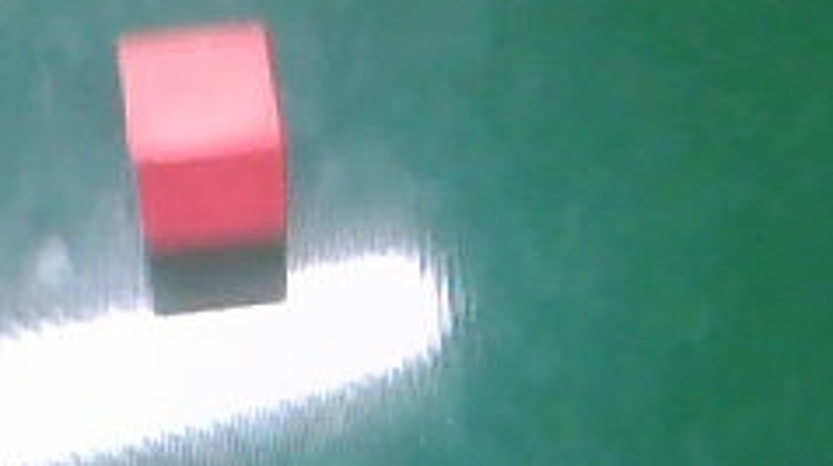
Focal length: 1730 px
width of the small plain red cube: 3.4 centimeters
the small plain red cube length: 5.2 centimeters
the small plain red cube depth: 39.7 centimeters
